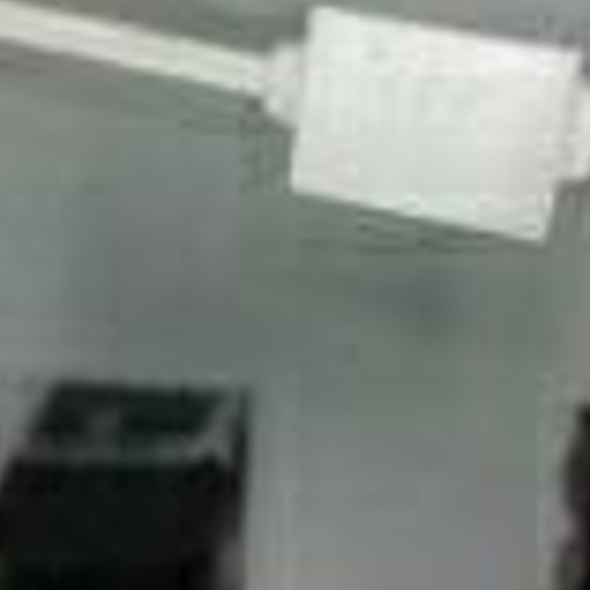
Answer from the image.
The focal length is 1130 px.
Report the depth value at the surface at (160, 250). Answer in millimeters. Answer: 221 mm.
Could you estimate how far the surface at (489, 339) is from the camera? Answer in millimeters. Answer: 220 mm.
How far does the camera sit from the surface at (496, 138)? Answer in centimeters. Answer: 18 cm.
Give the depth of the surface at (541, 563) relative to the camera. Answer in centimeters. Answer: 23 cm.
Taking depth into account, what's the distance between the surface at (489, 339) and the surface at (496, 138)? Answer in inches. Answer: 2 in.
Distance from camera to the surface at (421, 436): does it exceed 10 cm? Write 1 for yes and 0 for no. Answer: 1
